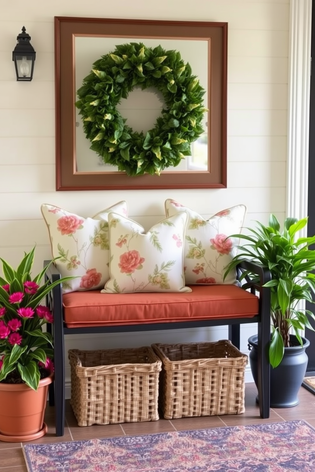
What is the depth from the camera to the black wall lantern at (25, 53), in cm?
337.5
